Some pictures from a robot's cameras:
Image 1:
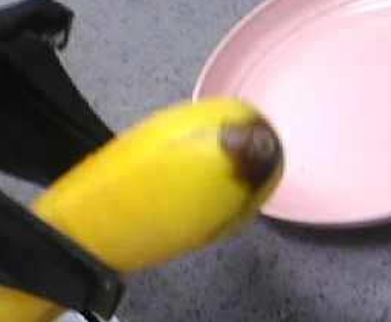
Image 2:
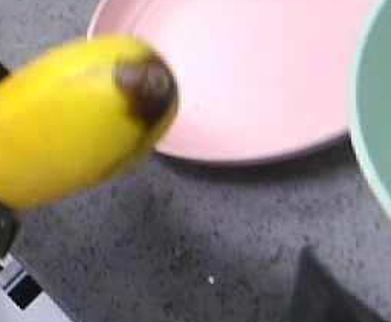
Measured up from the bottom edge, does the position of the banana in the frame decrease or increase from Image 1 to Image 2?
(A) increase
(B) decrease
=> A
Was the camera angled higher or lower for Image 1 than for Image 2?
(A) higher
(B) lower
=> A
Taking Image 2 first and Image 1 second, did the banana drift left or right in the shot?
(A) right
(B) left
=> A
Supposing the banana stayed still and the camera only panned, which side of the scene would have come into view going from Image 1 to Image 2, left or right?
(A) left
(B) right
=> B
